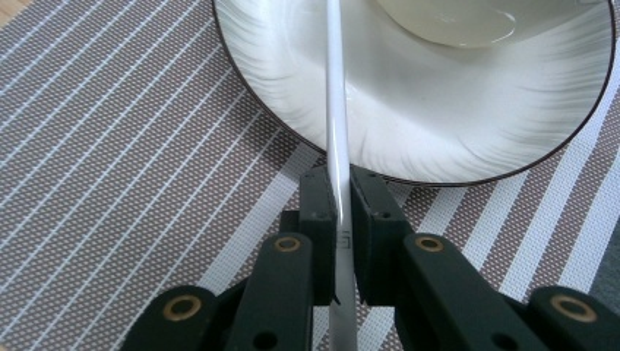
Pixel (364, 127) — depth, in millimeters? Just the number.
147
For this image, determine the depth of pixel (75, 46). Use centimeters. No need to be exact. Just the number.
15
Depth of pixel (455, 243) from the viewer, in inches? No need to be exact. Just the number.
6
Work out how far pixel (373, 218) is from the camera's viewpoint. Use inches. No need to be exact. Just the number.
3
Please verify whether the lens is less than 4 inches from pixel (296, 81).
Nope.
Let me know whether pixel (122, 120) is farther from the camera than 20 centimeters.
Nope.
